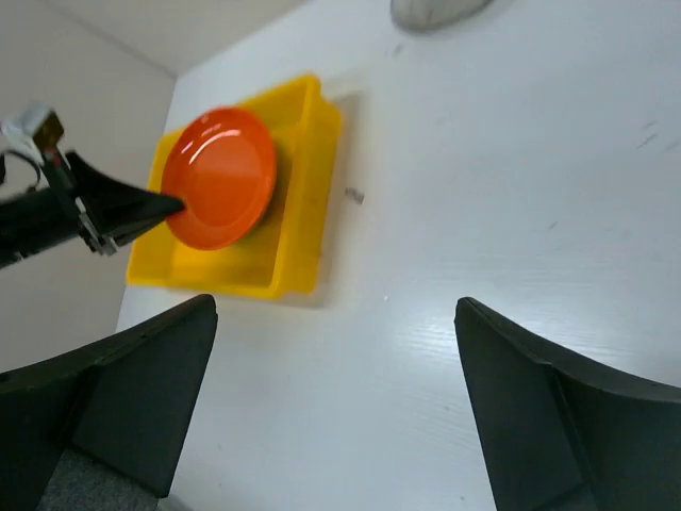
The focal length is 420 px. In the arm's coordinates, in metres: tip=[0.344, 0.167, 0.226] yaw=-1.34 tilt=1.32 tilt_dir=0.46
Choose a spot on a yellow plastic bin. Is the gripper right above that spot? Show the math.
Yellow plastic bin: pixel (287, 231)
Where the gripper would land: (533, 357)
Offset right in the image: about -0.193 m
Offset up in the image: about 0.130 m
Image right, in the arm's axes = (cos(yaw), sin(yaw)) = (cos(-1.34), sin(-1.34)) = (0.229, -0.973)
Image up, in the arm's axes = (-sin(yaw), cos(yaw)) = (0.973, 0.229)
Move = offset right * image right + offset up * image up = -0.193 * (0.229, -0.973) + 0.130 * (0.973, 0.229) = (0.082, 0.218) m
Target = tip + move = (0.344, 0.167) + (0.082, 0.218) = (0.426, 0.385) m
Length of the move = sqrt(0.082^2 + 0.218^2) = 0.233 m
Lined up (within 0.02 m)? 0.233 >= 0.02, so no
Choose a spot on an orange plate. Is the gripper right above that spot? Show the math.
Orange plate: pixel (220, 165)
Where the gripper would land: (533, 357)
Offset right in the image: about -0.274 m
Offset up in the image: about 0.221 m
Image right, in the arm's axes = (cos(yaw), sin(yaw)) = (cos(-1.34), sin(-1.34)) = (0.229, -0.973)
Image up, in the arm's axes = (-sin(yaw), cos(yaw)) = (0.973, 0.229)
Move = offset right * image right + offset up * image up = -0.274 * (0.229, -0.973) + 0.221 * (0.973, 0.229) = (0.152, 0.317) m
Target = tip + move = (0.344, 0.167) + (0.152, 0.317) = (0.496, 0.484) m
Length of the move = sqrt(0.152^2 + 0.317^2) = 0.352 m
Lined up (within 0.02 m)? 0.352 >= 0.02, so no
